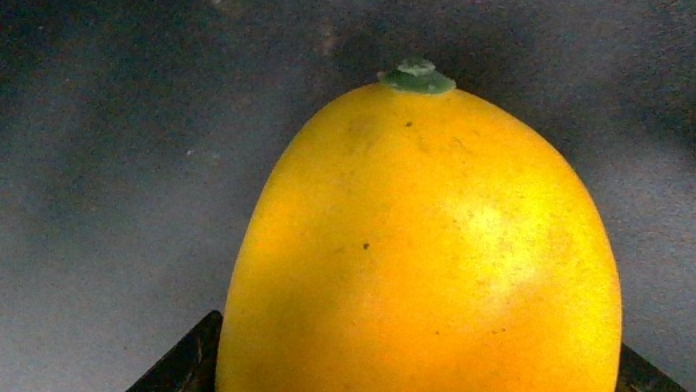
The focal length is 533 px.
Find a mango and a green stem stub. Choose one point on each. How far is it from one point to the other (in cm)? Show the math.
Mango: pixel (420, 314), depth ≈ 6.6 cm
Green stem stub: pixel (416, 77), depth ≈ 7.8 cm
Gap in the image plane ≈ 3.2 cm
Depth gap = 7.8 − 6.6 = 1.2 cm
Straight-line distance = √(gap in the image plane² + depth gap²) = √(3.2² + 1.2²) = 3.4 cm
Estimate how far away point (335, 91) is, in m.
0.11
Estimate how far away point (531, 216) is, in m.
0.07
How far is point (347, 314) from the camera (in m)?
0.07
